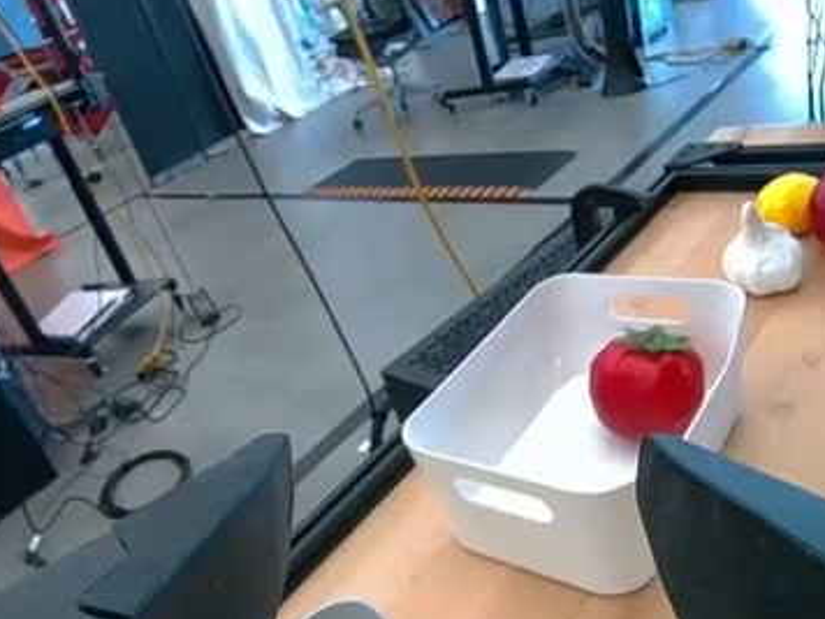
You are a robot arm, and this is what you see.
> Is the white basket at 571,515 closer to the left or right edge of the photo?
right
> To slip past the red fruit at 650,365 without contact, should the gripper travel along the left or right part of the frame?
left
